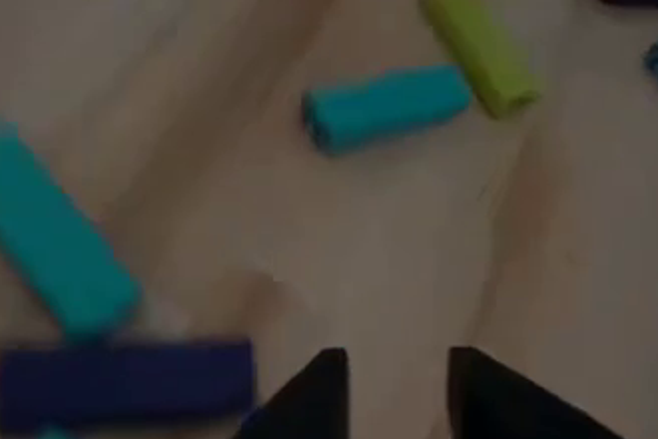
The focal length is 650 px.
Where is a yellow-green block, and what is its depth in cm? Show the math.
Location: (477, 42)
Edges: (451, 58), (501, 25)
Apparent size = sqrt((501 - 451)^2 + (58 - 25)^2) = 60 px
Actual size: about 2.9 cm
Distance from the camera = focal length * actual size / apparent size = 650 * 2.9 / 60 = 31.4 cm
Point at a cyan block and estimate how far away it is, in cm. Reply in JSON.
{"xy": [40, 230], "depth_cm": 19.9}
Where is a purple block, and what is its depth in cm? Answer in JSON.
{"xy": [122, 384], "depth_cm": 18.8}
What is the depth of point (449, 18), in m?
0.311
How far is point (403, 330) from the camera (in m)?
0.243
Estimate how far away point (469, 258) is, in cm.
26.8
